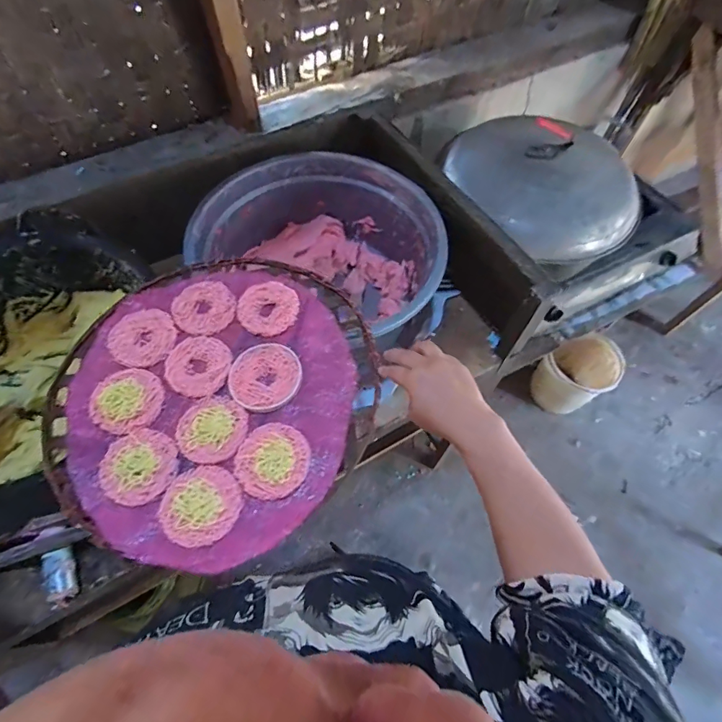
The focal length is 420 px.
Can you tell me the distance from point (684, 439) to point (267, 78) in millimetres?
1757

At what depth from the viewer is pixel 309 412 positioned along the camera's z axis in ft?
1.611

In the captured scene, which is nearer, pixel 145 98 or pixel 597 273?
pixel 145 98

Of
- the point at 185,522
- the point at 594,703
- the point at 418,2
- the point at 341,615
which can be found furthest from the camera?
the point at 418,2

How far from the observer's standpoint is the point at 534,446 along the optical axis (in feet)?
4.980

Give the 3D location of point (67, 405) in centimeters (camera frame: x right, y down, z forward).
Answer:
(-34.5, 5.2, 49.2)

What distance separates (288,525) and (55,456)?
0.270 metres

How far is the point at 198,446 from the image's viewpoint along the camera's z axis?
1.528 ft

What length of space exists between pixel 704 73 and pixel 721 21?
0.127 metres

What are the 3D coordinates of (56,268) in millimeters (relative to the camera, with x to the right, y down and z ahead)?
(-523, -160, 720)

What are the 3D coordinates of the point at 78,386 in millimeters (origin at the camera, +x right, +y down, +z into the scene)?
(-339, 30, 502)

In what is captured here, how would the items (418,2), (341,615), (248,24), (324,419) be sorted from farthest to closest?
(418,2), (248,24), (324,419), (341,615)

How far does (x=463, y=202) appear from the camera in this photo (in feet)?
2.387

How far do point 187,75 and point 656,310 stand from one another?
178.9cm

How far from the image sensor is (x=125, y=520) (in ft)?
1.403

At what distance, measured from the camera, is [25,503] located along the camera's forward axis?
1.818 feet

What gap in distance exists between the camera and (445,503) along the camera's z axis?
4.318 ft

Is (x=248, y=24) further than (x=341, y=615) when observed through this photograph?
Yes

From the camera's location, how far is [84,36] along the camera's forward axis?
0.716 m

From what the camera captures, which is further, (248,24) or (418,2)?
(418,2)

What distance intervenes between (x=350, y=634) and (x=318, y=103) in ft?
3.451

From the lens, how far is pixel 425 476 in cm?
140.1

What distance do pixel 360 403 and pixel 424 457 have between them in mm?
1012
